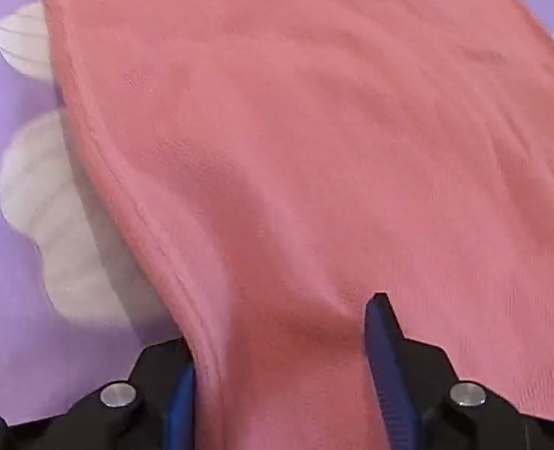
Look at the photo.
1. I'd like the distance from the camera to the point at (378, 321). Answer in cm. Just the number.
11.2
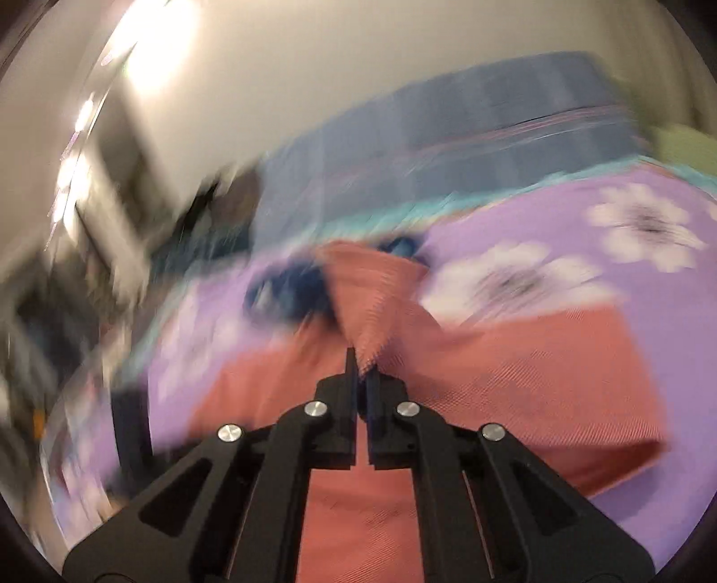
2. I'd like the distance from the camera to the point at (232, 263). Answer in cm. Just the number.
79.6
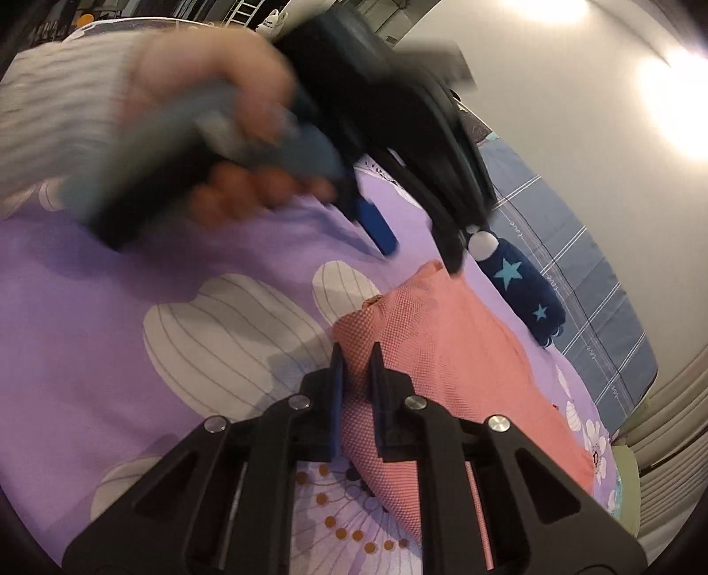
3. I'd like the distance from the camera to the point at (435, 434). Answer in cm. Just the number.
6.4
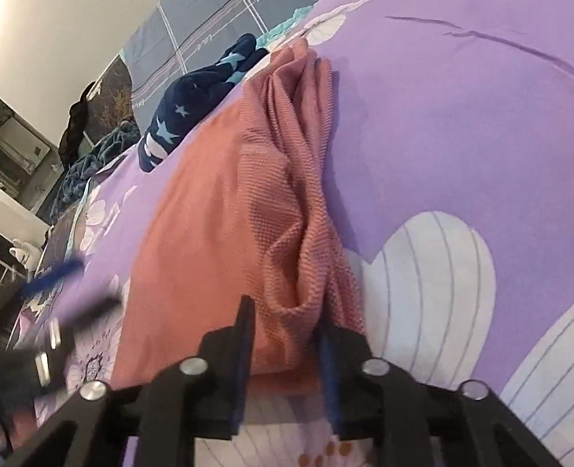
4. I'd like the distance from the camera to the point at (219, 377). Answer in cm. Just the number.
7.9
